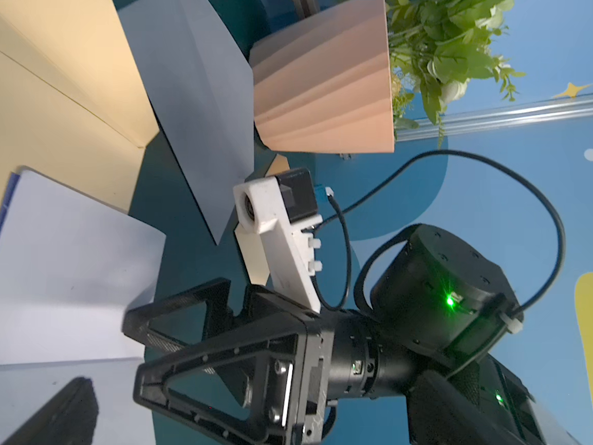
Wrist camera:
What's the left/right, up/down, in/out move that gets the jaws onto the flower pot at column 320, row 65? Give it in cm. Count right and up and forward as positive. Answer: 7.6, 1.9, 34.7
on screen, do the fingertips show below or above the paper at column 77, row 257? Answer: below
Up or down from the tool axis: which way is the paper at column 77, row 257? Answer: down
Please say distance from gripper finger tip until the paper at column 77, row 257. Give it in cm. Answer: 14.7
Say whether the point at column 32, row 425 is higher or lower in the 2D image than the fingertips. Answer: lower
